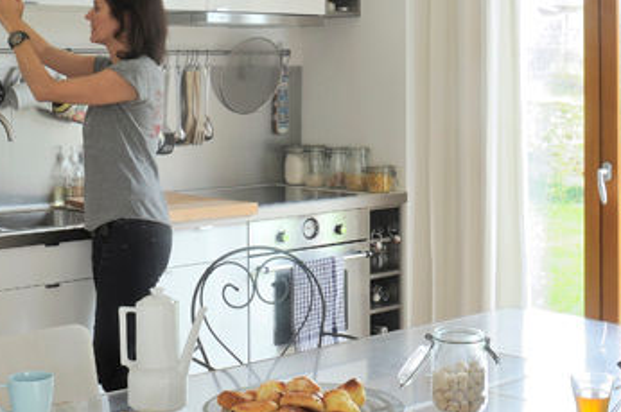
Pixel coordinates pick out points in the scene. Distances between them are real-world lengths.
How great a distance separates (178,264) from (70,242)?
44 cm

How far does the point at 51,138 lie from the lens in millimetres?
4143

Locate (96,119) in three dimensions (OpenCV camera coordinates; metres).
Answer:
(-0.61, -0.25, 3.36)

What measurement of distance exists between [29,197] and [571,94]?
1982mm

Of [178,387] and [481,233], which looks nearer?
[178,387]

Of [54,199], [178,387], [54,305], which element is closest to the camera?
[178,387]

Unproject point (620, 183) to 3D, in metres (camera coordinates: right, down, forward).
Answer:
(1.10, -0.08, 4.28)

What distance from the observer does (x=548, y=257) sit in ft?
14.6

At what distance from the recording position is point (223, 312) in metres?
4.02

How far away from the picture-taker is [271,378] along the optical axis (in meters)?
2.42

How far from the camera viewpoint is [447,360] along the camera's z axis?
2.16 meters

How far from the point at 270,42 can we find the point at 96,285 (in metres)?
1.69

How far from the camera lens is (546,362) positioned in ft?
8.53

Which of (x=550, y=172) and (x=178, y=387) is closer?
(x=178, y=387)

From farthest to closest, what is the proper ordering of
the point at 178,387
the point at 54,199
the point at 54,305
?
the point at 54,199 > the point at 54,305 > the point at 178,387

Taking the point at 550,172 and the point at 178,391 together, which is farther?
the point at 550,172

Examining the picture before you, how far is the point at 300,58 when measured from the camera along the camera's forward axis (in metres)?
4.95

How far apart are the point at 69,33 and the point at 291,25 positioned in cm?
99

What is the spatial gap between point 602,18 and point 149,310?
8.79 feet

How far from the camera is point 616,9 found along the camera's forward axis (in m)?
4.21

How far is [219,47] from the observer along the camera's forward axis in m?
4.66

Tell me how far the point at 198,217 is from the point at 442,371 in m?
1.81

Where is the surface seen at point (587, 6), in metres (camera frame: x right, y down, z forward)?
(0.99, -0.71, 4.27)
